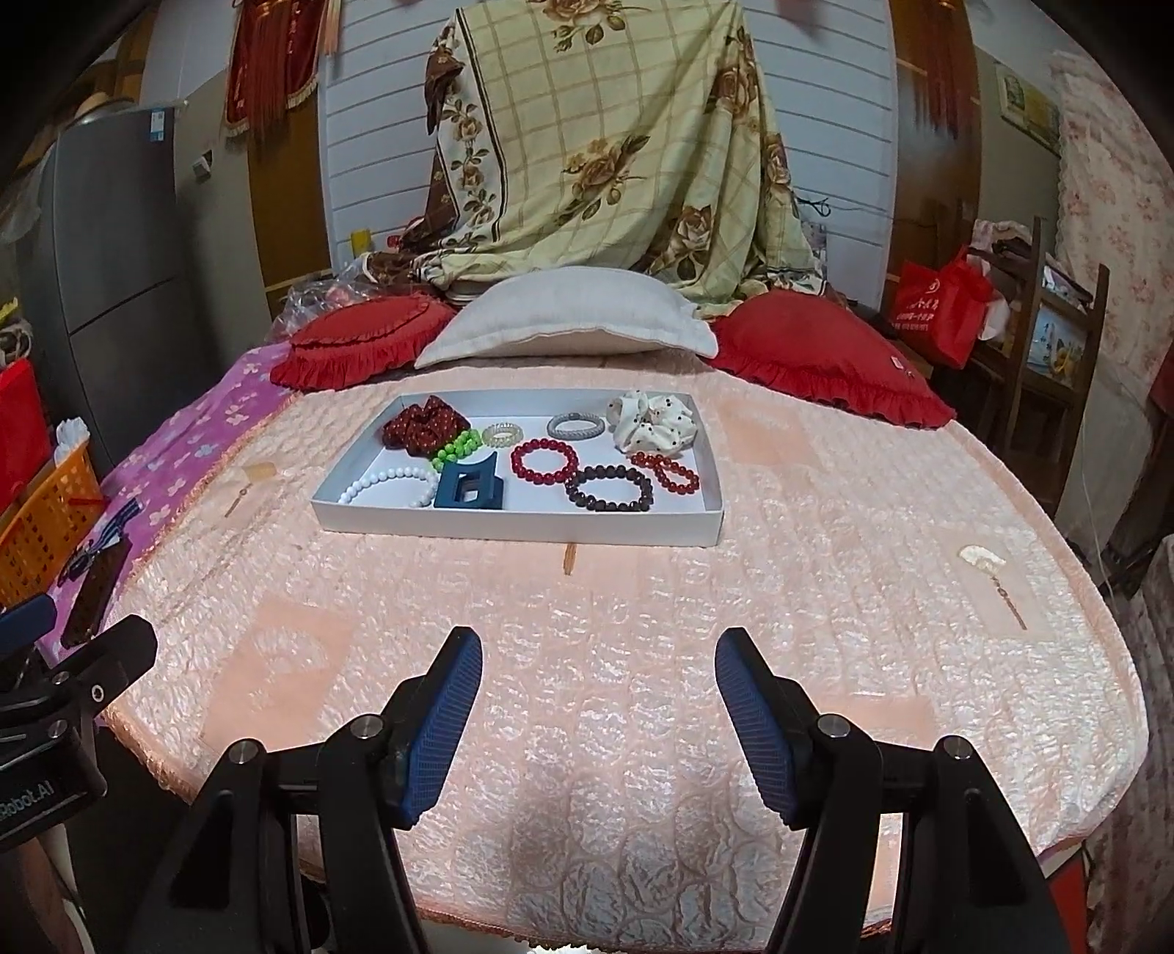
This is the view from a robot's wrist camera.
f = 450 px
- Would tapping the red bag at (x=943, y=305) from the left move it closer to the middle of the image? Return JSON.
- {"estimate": "no"}
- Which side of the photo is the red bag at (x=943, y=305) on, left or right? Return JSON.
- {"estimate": "right"}
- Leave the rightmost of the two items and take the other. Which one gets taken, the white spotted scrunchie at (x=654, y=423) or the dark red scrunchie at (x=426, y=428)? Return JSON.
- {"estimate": "the dark red scrunchie"}
